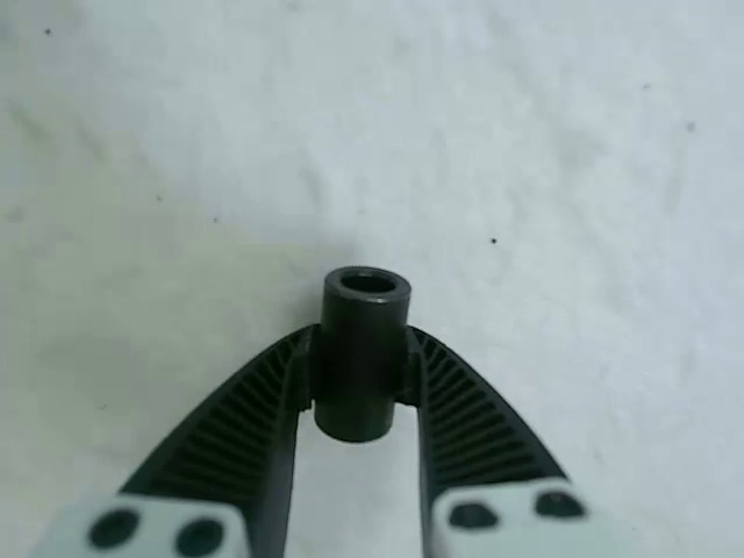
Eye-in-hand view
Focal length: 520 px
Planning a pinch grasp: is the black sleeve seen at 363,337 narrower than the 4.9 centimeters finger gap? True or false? True.
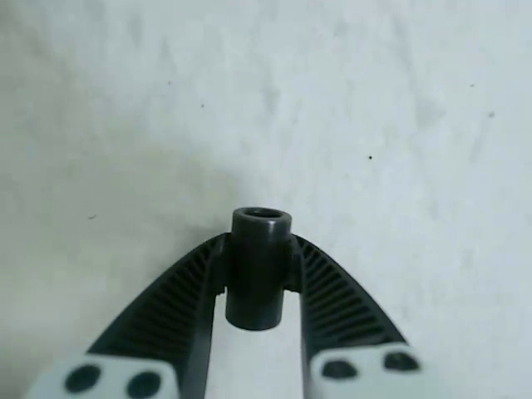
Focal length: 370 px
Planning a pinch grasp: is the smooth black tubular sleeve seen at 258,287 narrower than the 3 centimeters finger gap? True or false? True.
